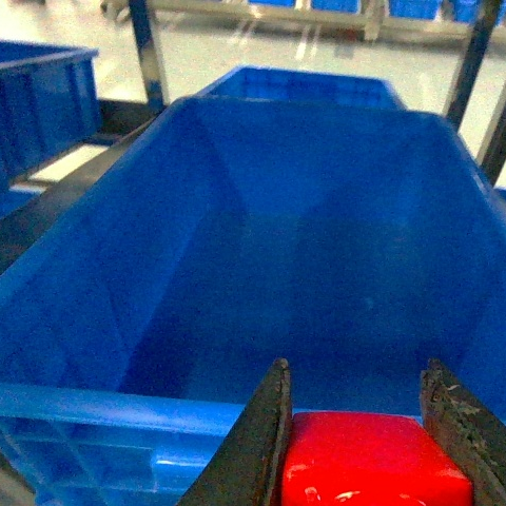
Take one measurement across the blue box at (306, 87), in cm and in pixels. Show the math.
True size ≈ 34.4 cm
Edges: (216, 81), (395, 93)
Size in the image = √((395 − 216)² + (93 − 81)²) = 179 px
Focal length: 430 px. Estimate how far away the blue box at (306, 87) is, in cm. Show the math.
Distance = focal length × true size / size in the image = 430 × 34.4 / 179 = 82.6 cm
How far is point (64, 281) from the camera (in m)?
0.271
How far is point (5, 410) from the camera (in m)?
0.176
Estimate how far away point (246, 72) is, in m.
0.914
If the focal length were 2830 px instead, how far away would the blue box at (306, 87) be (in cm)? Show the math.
Distance = focal length × true size / size in the image = 2830 × 34.4 / 179 = 543.9 cm
